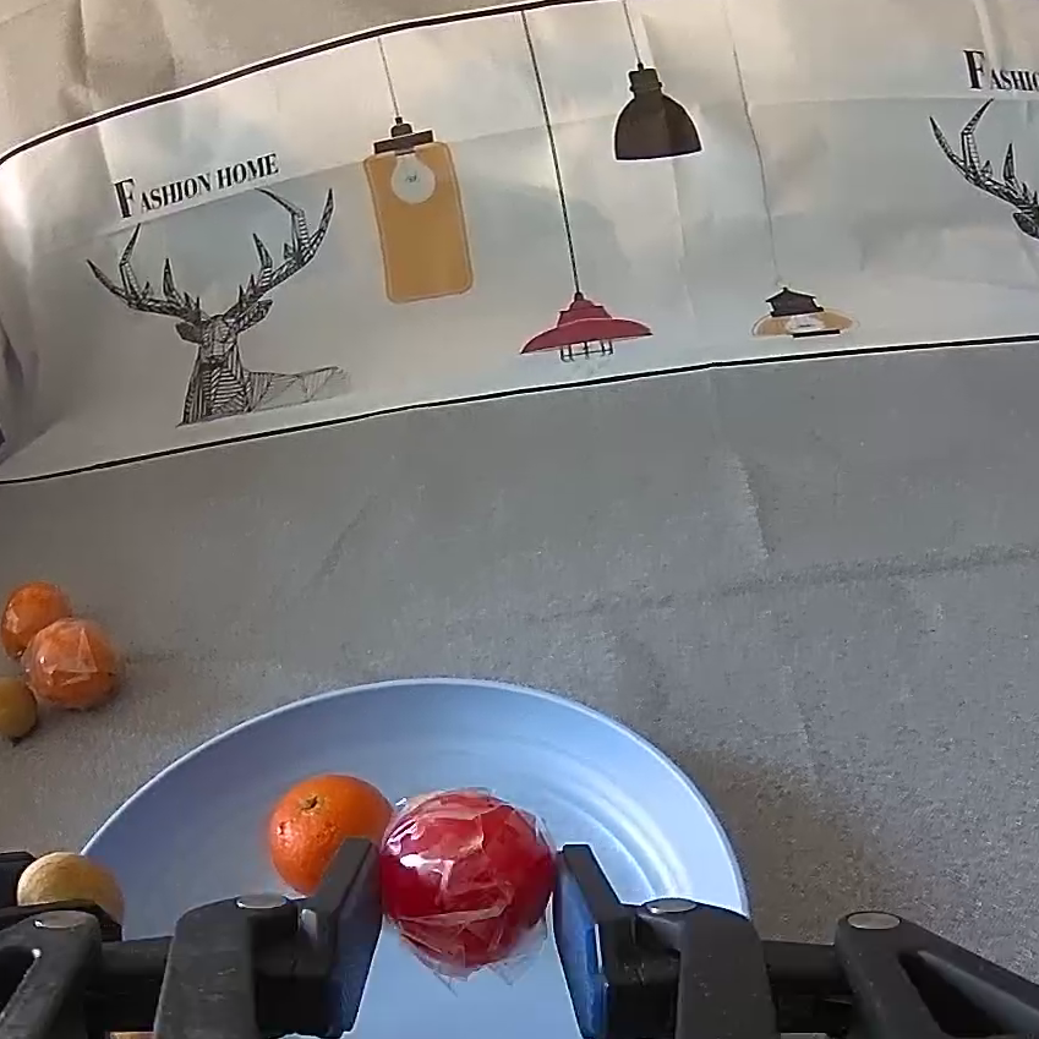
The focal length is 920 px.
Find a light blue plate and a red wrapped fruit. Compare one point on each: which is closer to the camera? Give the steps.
Light blue plate: at (601, 771), depth ≈ 26.0 cm
Red wrapped fruit: at (469, 890), depth ≈ 13.5 cm
Comparison: 13.5 < 26.0
Closer: red wrapped fruit
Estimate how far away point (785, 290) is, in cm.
53.3
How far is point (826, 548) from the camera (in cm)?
34.5
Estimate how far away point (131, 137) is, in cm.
55.5
